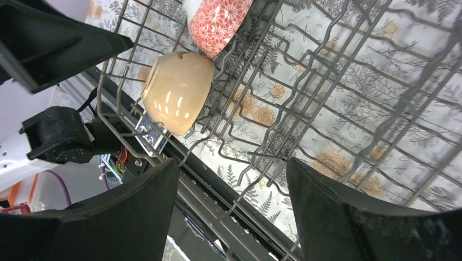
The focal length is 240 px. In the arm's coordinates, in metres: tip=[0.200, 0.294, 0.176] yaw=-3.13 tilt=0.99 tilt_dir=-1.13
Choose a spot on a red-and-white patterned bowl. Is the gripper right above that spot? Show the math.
Red-and-white patterned bowl: at (216, 16)
Going straight down, the gripper lands at: (305, 146)
Error right in the picture ≈ -0.068 m
Error up in the picture ≈ 0.141 m
Picture right, in the arm's axes = (cos(yaw), sin(yaw)) = (cos(-3.13), sin(-3.13)) = (-1.000, -0.012)
Picture up, in the arm's axes = (-sin(yaw), cos(yaw)) = (0.012, -1.000)
Move = error right × picture right + error up × picture up = -0.068 × (-1.000, -0.012) + 0.141 × (0.012, -1.000) = (0.070, -0.140) m
Goal = tip + move = (0.200, 0.294) + (0.070, -0.140) = (0.270, 0.154) m
Distance to move = √(0.070² + (-0.140)²) = 0.157 m
Lined up (within 0.02 m)? 0.157 ≥ 0.02, so no
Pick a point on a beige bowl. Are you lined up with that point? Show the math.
Beige bowl: at (177, 85)
Going straight down, the gripper lands at: (305, 146)
Error right in the picture ≈ -0.122 m
Error up in the picture ≈ 0.072 m
Picture right, in the arm's axes = (cos(yaw), sin(yaw)) = (cos(-3.13), sin(-3.13)) = (-1.000, -0.012)
Picture up, in the arm's axes = (-sin(yaw), cos(yaw)) = (0.012, -1.000)
Move = error right × picture right + error up × picture up = -0.122 × (-1.000, -0.012) + 0.072 × (0.012, -1.000) = (0.123, -0.071) m
Goal = tip + move = (0.200, 0.294) + (0.123, -0.071) = (0.323, 0.223) m
Distance to move = √(0.123² + (-0.071)²) = 0.142 m
Lined up (within 0.02 m)? 0.142 ≥ 0.02, so no
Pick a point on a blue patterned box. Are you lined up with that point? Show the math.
Blue patterned box: at (153, 138)
Going straight down, the gripper lands at: (305, 146)
Error right in the picture ≈ -0.257 m
Error up in the picture ≈ 0.005 m
Picture right, in the arm's axes = (cos(yaw), sin(yaw)) = (cos(-3.13), sin(-3.13)) = (-1.000, -0.012)
Picture up, in the arm's axes = (-sin(yaw), cos(yaw)) = (0.012, -1.000)
Move = error right × picture right + error up × picture up = -0.257 × (-1.000, -0.012) + 0.005 × (0.012, -1.000) = (0.257, -0.002) m
Goal = tip + move = (0.200, 0.294) + (0.257, -0.002) = (0.457, 0.292) m
Distance to move = √(0.257² + (-0.002)²) = 0.257 m
Lined up (within 0.02 m)? 0.257 ≥ 0.02, so no
